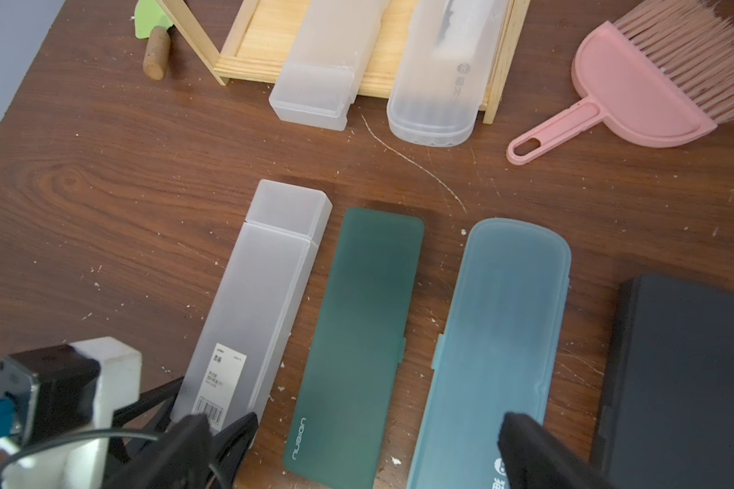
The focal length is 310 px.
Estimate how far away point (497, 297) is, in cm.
24.2
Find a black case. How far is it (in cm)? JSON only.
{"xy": [675, 439], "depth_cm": 19.1}
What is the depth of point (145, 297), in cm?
33.4
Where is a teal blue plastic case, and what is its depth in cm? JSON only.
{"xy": [494, 353], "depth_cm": 23.3}
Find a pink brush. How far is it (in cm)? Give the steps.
Position in the image: (669, 73)
Edges: (598, 27), (663, 147)
Size in pixels = √((663 - 598)² + (147 - 27)²) = 136 px
Real size ≈ 12.1 cm
Depth = focal length · real size / size in pixels = 310 · 12.1 / 136 = 27.6 cm
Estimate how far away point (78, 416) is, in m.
0.16
